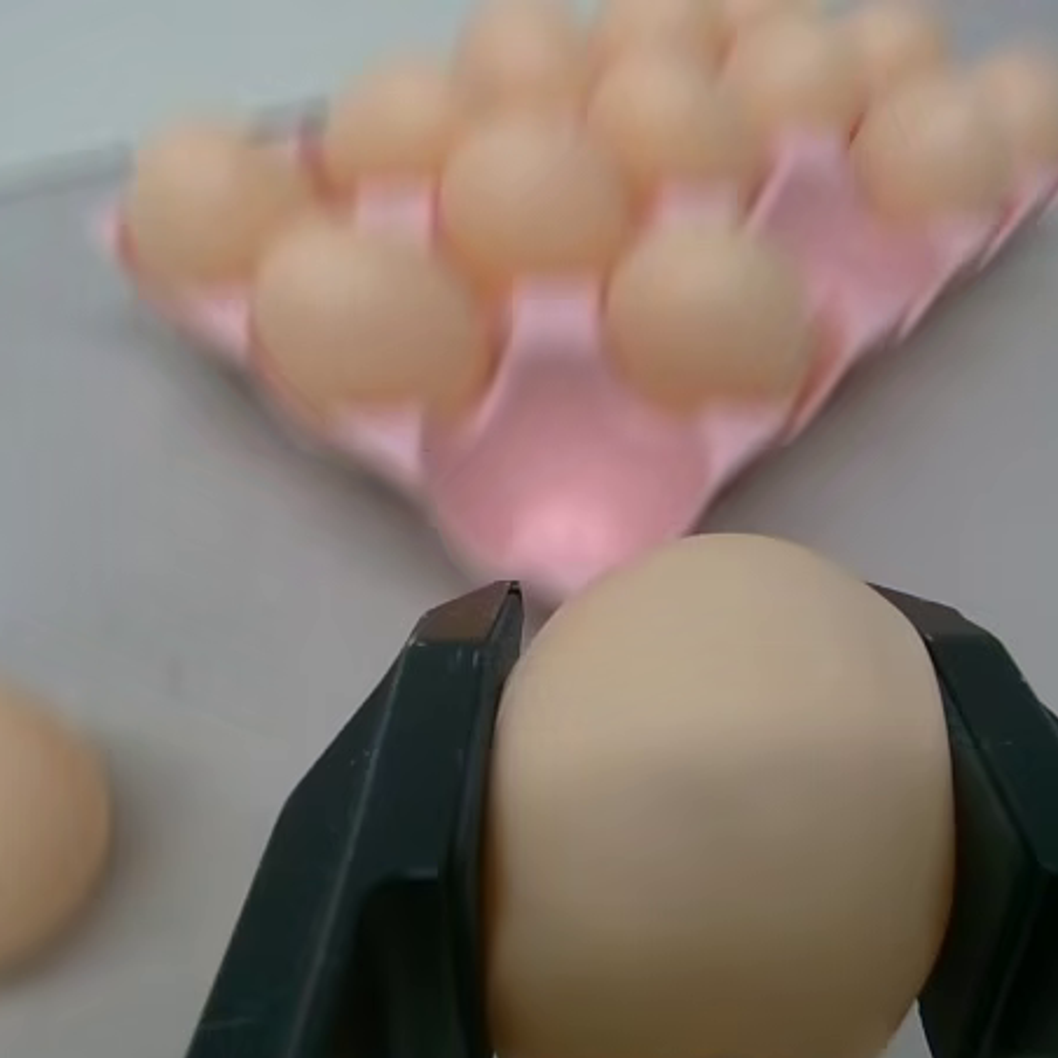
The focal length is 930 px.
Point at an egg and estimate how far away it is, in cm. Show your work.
Pixel: (719, 843)
Edges: (490, 815), (951, 815)
Span in the image = 951 - 490 = 461 px
Physical span ~ 3.4 cm
Depth = focal length * physical span / span in the image = 930 * 3.4 / 461 = 6.9 cm
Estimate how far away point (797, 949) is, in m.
0.064
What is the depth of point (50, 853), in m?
0.113
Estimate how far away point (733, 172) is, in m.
0.203
